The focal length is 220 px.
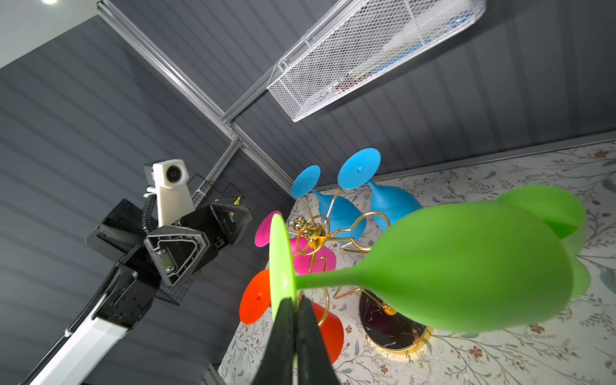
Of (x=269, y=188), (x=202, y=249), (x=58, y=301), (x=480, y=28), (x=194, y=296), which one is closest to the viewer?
(x=202, y=249)

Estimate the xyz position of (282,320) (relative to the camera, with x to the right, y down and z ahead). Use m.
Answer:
(-0.006, 0.044, 0.078)

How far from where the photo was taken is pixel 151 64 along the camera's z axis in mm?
772

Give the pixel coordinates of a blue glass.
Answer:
[393, 201]

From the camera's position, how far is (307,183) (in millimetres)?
423

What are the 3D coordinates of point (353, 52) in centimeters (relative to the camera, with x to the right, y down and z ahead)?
(11.1, -25.4, 43.0)

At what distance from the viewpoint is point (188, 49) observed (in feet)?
2.323

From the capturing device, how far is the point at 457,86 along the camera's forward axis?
462mm

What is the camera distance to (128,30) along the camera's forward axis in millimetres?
720

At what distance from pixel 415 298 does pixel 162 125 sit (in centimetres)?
89.8

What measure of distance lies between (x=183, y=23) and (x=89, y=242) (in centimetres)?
62.5

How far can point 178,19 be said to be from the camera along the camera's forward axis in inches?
24.86

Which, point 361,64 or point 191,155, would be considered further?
point 191,155

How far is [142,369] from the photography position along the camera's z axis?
2.176 ft

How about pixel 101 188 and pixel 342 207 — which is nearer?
pixel 342 207

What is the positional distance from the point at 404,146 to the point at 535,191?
371 millimetres

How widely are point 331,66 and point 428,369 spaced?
572mm

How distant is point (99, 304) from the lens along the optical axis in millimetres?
306
